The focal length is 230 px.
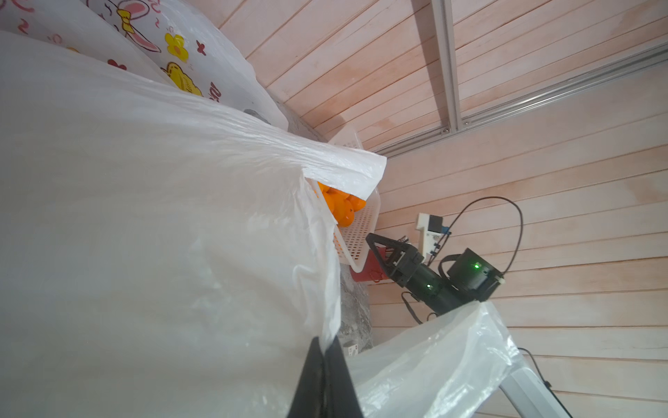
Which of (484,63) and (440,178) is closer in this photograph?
(484,63)

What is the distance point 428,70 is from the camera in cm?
58.4

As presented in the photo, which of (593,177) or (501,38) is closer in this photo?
(501,38)

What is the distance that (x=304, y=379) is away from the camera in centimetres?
7.1

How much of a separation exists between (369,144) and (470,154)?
32.6 centimetres

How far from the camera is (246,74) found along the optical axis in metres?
0.44

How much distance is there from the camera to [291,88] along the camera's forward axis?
58.4 centimetres

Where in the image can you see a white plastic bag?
[163,217]

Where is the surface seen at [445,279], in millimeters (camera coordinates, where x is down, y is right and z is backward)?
(115, 221, -438)

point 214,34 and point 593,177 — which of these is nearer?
point 214,34

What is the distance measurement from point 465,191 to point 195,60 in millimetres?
763

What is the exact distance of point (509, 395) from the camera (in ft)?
1.25

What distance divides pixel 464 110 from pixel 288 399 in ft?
2.73

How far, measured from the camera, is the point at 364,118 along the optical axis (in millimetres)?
717

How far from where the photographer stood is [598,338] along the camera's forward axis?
556 millimetres

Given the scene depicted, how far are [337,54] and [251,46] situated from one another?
18.1 centimetres

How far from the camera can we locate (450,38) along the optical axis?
47.0cm

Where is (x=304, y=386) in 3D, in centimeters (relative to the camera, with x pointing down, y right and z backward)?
(4.7, -0.7, -6.8)
